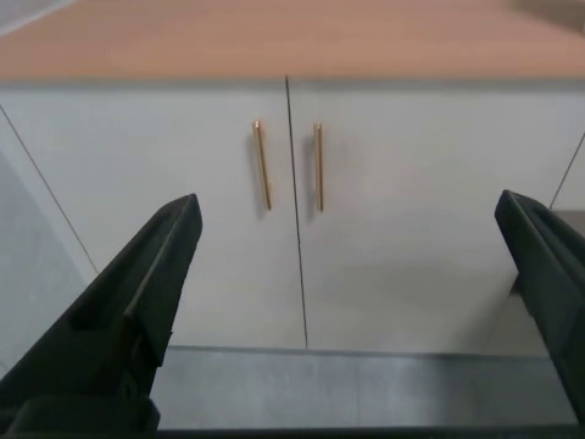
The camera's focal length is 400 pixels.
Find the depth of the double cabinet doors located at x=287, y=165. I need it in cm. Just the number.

54.9

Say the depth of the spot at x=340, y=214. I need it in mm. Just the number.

600

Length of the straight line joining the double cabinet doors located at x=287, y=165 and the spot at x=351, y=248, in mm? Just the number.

187

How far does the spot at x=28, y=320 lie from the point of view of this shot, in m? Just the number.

0.645

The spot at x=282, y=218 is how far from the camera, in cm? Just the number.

61.9

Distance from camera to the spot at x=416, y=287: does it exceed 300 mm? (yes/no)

yes

